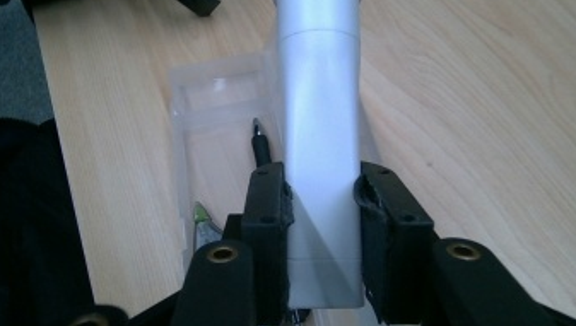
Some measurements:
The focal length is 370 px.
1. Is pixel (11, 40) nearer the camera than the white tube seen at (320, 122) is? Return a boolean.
False
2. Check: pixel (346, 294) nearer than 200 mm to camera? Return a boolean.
True
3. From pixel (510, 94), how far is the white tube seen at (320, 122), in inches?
9.7 in.
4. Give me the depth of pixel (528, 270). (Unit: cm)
22.1 cm.
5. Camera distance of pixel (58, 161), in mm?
354 mm.
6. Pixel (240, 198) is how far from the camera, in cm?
25.0 cm.
